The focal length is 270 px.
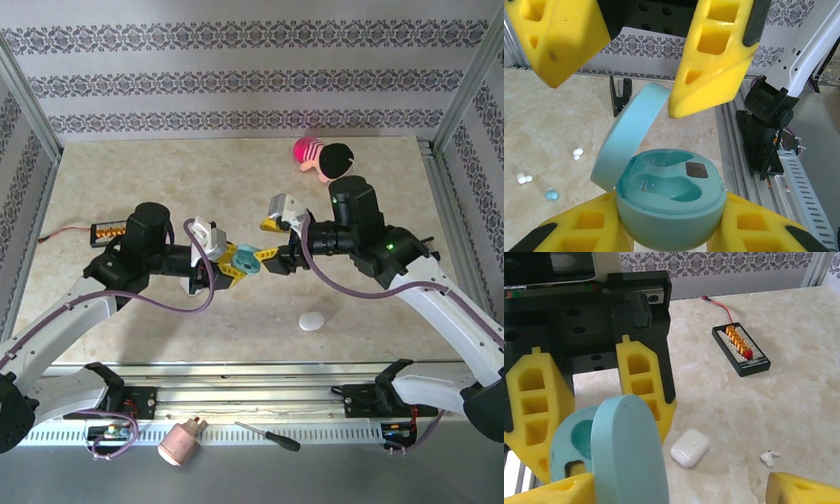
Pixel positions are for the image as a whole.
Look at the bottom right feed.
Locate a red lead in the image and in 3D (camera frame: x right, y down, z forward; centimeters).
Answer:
[721, 306], at (12.8, -18.4, 69.3)

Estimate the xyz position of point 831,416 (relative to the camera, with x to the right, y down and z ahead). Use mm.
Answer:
(281, 69, 462)

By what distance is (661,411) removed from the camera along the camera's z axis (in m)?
0.132

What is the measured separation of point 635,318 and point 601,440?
0.072m

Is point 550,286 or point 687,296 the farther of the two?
point 687,296

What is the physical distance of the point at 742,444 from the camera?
1.409 ft

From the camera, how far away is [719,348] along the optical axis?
0.586 metres

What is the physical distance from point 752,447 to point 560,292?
1.236 feet

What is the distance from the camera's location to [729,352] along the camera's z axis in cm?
55.5

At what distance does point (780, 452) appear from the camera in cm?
41.9

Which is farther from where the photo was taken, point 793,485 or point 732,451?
point 732,451

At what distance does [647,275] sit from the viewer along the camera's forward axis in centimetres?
15.4

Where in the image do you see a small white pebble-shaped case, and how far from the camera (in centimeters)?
(689,447), 40.6 centimeters

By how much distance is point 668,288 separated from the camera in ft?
0.513

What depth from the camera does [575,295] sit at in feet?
0.444

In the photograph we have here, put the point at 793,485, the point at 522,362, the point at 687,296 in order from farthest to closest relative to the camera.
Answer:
the point at 687,296
the point at 522,362
the point at 793,485

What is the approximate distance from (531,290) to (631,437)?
0.091 metres

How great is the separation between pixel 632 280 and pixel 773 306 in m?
0.634

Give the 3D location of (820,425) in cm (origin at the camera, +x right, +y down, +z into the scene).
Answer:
(25.5, 8.2, 45.0)
